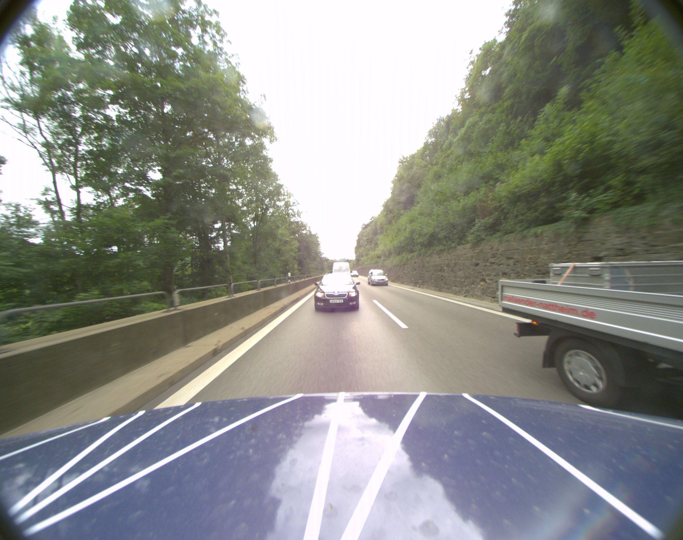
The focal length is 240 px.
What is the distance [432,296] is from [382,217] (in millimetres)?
61931

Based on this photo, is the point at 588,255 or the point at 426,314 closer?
the point at 588,255

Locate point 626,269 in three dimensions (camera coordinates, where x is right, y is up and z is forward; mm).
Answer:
(2575, 26, 2176)

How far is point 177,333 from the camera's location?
4.55 metres

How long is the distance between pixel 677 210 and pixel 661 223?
126 millimetres

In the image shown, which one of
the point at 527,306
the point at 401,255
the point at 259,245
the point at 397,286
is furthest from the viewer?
the point at 259,245

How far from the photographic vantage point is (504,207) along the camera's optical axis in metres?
10.6

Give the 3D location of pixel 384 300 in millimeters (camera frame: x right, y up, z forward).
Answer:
(2234, -1495, 12961)

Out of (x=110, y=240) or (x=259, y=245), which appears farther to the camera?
(x=259, y=245)

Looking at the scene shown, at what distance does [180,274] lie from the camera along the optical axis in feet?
68.5

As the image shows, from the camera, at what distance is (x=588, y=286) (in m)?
2.42

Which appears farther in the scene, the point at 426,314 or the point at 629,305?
the point at 426,314

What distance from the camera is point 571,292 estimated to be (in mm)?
3120

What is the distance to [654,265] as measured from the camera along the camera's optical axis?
207cm

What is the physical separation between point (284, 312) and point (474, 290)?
24.5ft

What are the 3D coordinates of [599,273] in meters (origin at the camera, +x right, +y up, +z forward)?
(2.62, -0.01, 2.45)

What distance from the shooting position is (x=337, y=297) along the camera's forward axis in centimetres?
884

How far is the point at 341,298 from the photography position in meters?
10.2

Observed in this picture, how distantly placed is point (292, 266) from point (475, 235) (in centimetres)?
3734

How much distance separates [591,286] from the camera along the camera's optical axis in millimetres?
2424

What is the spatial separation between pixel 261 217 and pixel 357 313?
2828 centimetres

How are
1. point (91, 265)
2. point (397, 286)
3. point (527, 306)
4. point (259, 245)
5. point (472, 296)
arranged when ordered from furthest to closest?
point (259, 245) → point (397, 286) → point (91, 265) → point (472, 296) → point (527, 306)

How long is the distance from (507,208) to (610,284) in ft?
30.1
